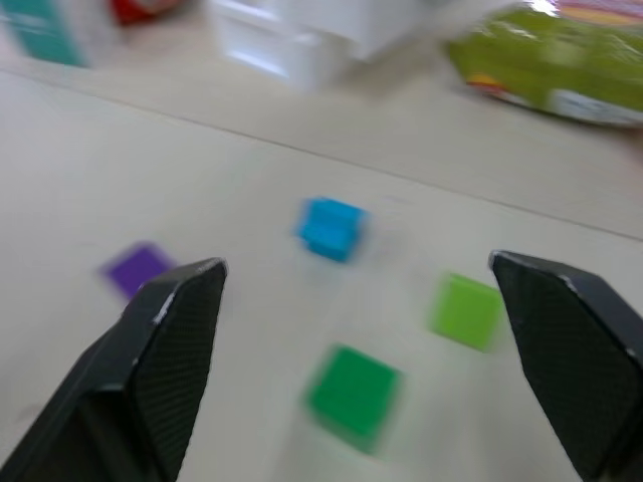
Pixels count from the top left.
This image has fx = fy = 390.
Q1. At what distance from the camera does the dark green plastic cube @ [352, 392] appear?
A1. 14.8 cm

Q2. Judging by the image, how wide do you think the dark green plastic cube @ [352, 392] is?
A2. 2.8 cm

